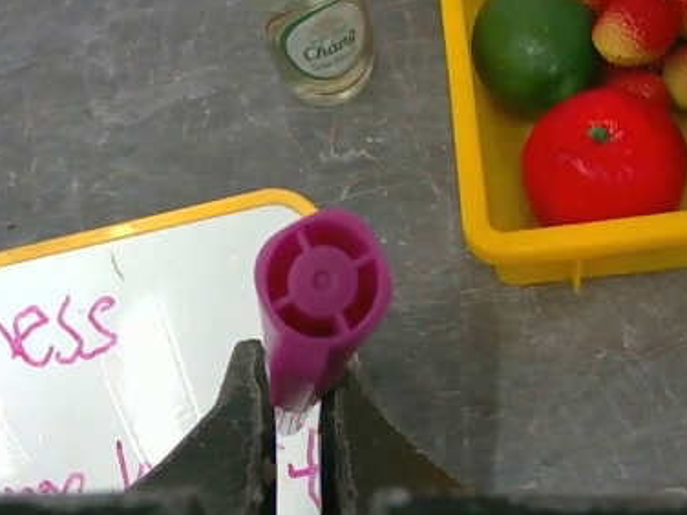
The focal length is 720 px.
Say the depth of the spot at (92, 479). Its depth is about 276 millimeters.
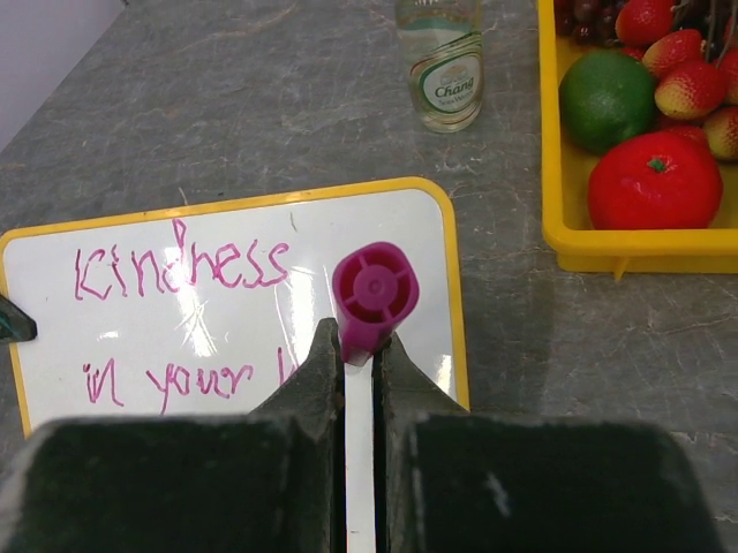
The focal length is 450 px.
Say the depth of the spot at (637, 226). Its depth is about 273 millimeters.
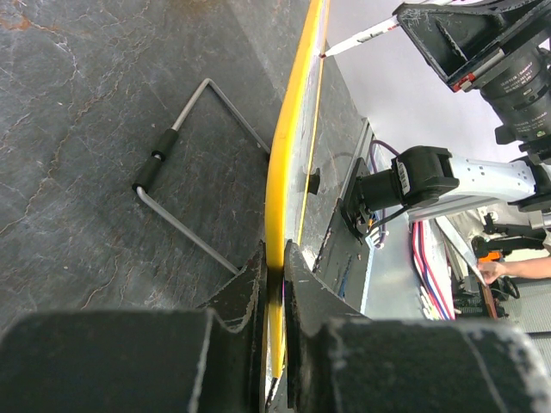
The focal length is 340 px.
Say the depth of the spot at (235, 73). Its depth is about 357 millimeters.
